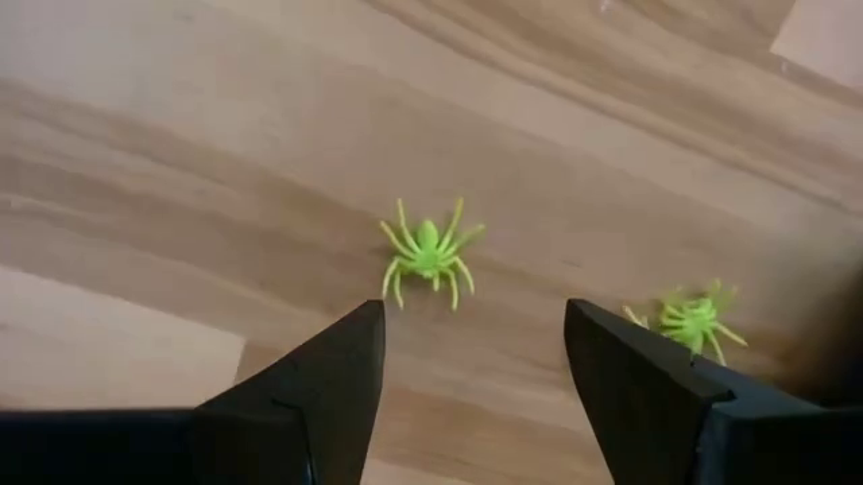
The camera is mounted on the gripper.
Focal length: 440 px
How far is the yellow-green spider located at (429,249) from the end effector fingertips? 0.029m
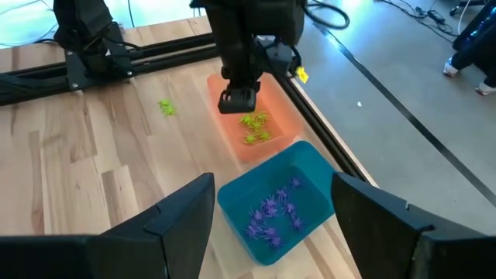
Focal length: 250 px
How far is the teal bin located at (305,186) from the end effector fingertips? 0.363m
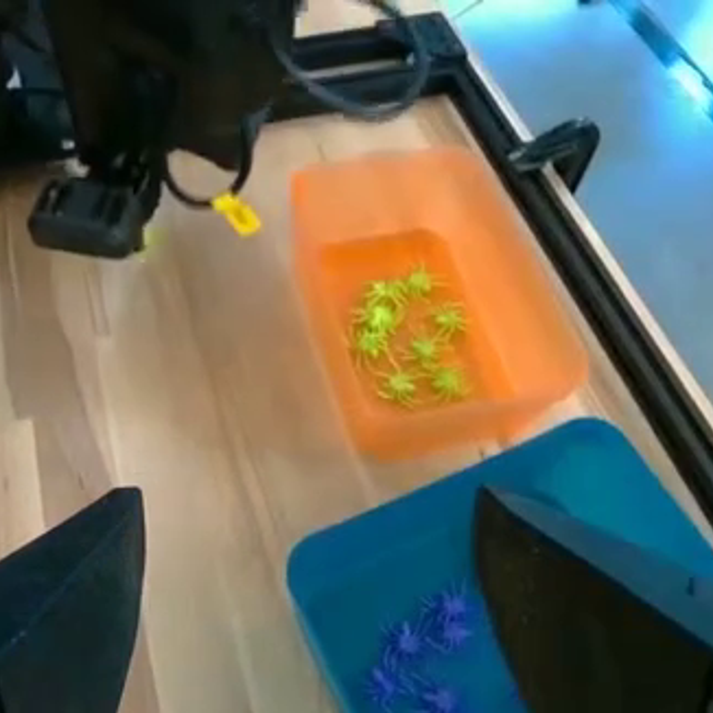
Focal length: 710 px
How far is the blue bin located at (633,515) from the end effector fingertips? 0.311m
